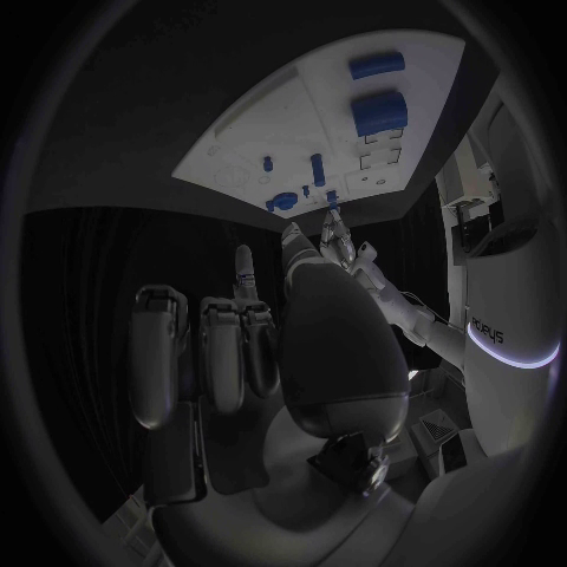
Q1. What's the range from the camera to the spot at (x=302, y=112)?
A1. 0.131 meters

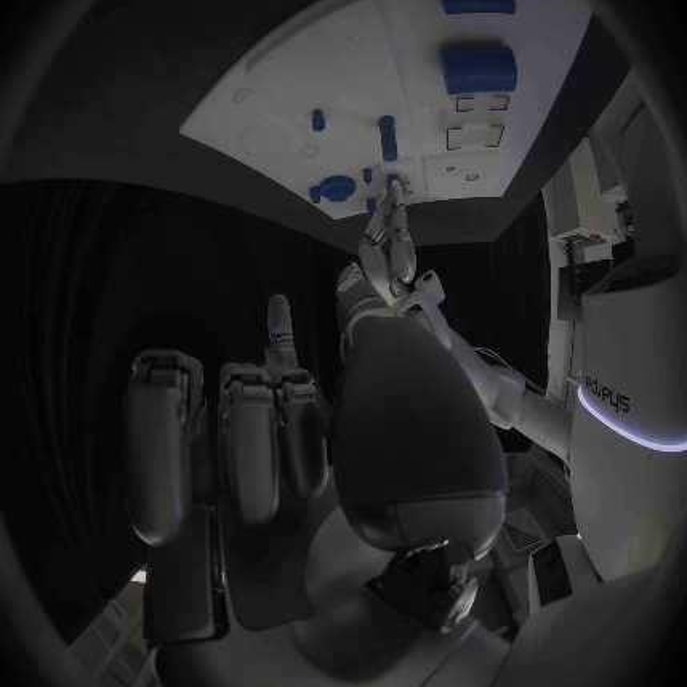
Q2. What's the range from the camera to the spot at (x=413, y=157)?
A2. 0.262 meters

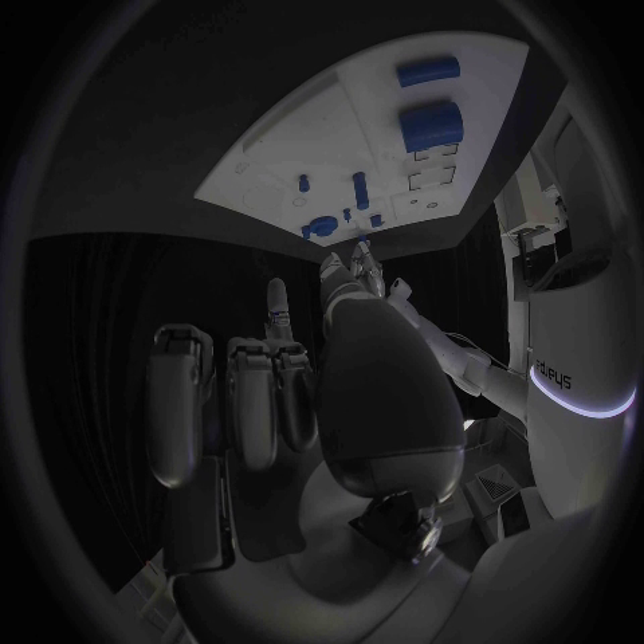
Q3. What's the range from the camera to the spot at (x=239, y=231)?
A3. 0.347 meters

